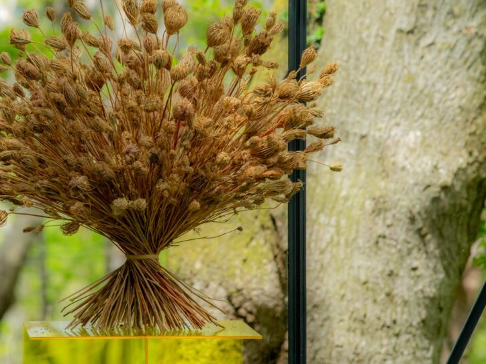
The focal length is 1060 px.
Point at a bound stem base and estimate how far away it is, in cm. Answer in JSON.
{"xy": [139, 301], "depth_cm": 124.9}
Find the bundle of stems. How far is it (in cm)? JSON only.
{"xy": [136, 137], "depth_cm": 121.8}
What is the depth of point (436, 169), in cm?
149.3
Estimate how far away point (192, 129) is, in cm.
117.5
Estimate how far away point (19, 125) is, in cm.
121.8
